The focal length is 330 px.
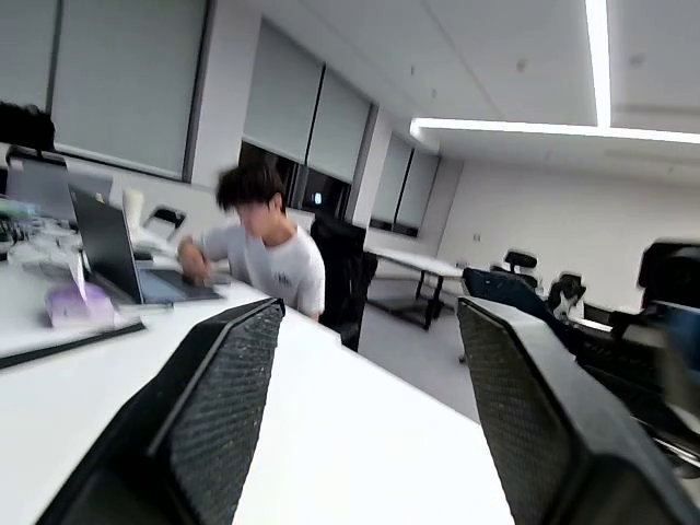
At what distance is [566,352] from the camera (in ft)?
0.21

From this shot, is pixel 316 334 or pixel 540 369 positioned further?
pixel 316 334

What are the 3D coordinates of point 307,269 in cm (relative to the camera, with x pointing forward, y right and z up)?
(113.4, -17.7, 4.8)

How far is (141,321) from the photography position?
0.73 m

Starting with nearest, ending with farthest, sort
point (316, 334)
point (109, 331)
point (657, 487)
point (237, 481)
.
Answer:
1. point (657, 487)
2. point (237, 481)
3. point (109, 331)
4. point (316, 334)

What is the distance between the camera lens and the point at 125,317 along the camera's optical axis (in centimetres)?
71.7

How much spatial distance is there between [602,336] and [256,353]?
16.4cm

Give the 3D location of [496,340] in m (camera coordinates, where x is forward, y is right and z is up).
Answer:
(0.074, 0.031, -0.013)

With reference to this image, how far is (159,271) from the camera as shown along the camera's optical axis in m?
1.03

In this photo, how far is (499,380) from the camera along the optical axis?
0.07 m

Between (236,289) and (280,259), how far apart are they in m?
0.17

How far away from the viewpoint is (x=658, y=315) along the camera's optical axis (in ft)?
0.47

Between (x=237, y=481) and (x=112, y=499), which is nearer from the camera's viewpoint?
(x=112, y=499)

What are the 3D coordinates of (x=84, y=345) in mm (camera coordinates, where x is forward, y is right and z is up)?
(590, -489, -109)

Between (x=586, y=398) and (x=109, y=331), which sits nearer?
(x=586, y=398)

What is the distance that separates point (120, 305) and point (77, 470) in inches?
34.62

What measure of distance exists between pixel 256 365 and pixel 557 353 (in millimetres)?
67

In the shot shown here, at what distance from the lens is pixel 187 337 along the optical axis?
70 millimetres

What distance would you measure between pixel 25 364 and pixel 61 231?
90.3 cm

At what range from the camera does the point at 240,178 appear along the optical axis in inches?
39.52

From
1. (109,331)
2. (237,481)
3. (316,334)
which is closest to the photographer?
(237,481)

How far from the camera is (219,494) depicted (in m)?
0.06

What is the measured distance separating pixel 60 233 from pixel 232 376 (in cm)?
148.2
